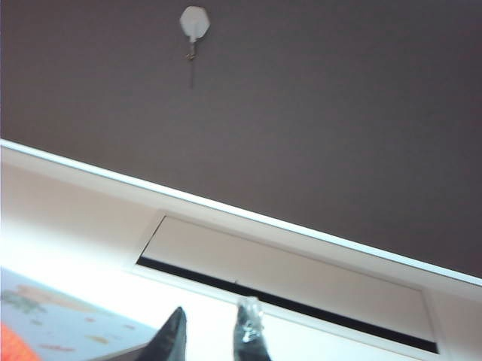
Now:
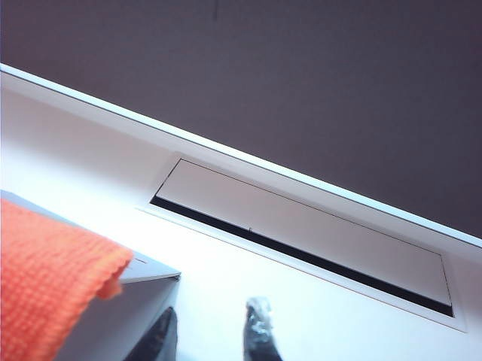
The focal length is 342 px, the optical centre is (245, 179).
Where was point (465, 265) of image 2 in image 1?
[445, 299]
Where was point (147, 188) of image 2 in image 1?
[133, 249]
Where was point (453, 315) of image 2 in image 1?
[437, 352]
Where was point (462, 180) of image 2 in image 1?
[431, 219]
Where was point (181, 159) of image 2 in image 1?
[165, 216]
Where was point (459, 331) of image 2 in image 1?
out of view
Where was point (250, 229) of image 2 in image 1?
[236, 281]
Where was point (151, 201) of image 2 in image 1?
[138, 262]
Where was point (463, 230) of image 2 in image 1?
[440, 265]
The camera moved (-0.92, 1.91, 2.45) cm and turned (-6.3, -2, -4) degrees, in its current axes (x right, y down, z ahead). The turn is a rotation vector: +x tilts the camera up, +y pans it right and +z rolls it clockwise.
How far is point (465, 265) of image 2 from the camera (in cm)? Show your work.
Same point in image 1: (445, 299)
Lens distortion: small
With the camera's turn undone = (445, 299) rotated by (6.3, 2, 4) degrees = (447, 274)
Parallax in x = 447 − 465 = -18 px
Pixels from centre = 447 − 245 = 202 px
Depth = (focal length × move right − pixels from centre × move ahead) ÷ parallax = (342 × (-0.92) − 202 × 2.45) ÷ (-18) = (-314.64 − 494.9) ÷ (-18) = -809.54 ÷ (-18) = 45.0 cm
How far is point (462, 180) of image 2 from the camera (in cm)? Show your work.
Same point in image 1: (431, 219)
Lens distortion: small
With the camera's turn undone = (431, 219) rotated by (6.3, 2, 4) degrees = (443, 195)
Parallax in x = 443 − 462 = -19 px
Pixels from centre = 443 − 245 = 198 px
Depth = (focal length × move right − pixels from centre × move ahead) ÷ parallax = (342 × (-0.92) − 198 × 2.45) ÷ (-19) = (-314.64 − 485.1) ÷ (-19) = -799.74 ÷ (-19) = 42.1 cm
